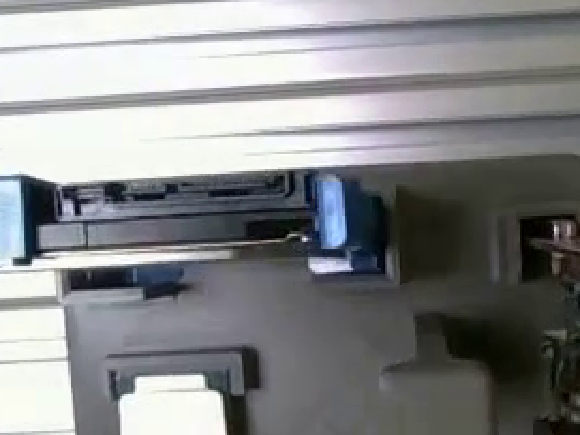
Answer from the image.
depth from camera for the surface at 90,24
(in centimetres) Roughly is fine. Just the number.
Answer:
37
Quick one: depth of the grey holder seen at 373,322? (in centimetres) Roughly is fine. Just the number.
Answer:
34
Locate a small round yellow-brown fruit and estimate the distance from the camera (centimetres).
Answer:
not visible
